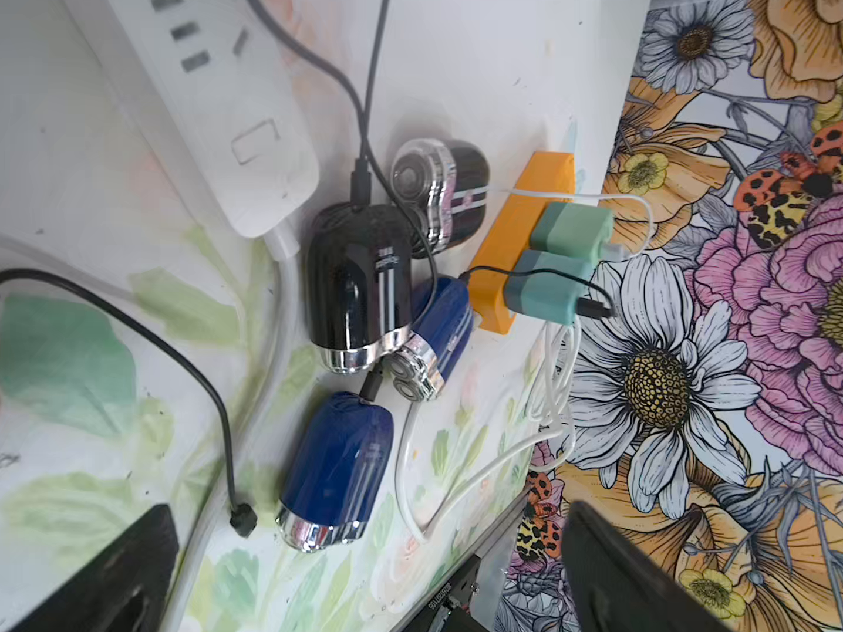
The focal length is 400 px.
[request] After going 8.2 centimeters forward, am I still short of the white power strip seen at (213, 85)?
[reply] No.
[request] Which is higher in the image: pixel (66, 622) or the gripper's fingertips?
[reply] The gripper's fingertips are higher in the image.
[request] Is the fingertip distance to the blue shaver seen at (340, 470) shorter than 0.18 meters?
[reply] Yes.
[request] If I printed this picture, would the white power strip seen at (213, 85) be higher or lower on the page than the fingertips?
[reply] In the picture, the white power strip seen at (213, 85) appears higher than the fingertips.
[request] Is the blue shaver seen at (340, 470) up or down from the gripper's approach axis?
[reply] The gripper should go down.
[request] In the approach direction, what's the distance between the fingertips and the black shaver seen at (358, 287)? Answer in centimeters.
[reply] Estimated 9.2 centimeters.
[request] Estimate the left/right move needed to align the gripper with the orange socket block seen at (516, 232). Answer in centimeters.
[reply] My estimate is 11.1 centimeters right.
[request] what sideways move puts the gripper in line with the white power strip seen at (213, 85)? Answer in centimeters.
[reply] Estimate: 4.4 centimeters left.
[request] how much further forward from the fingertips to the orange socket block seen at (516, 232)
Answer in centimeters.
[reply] Estimated 23.2 centimeters.
